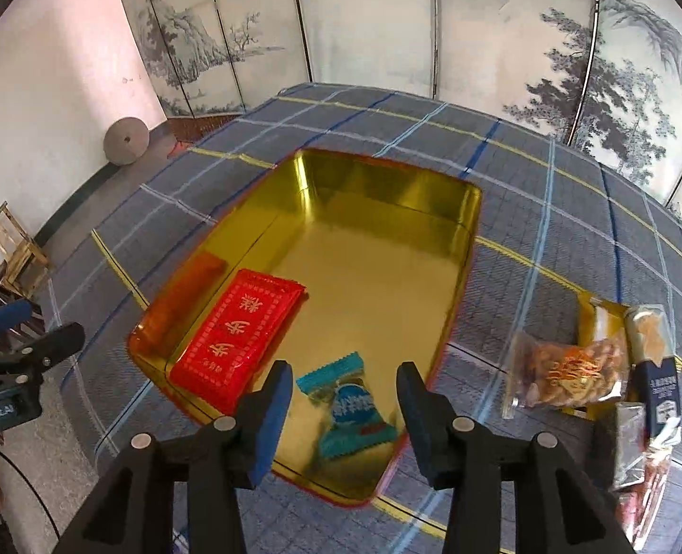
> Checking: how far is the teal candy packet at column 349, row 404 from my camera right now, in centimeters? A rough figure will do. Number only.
14
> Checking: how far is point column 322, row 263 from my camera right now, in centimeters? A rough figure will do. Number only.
24
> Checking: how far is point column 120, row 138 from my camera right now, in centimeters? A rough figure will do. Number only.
185
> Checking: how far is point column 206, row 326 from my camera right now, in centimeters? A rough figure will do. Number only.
19
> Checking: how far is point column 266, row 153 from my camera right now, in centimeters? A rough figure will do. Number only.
37
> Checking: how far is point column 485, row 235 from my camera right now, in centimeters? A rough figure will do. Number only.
24
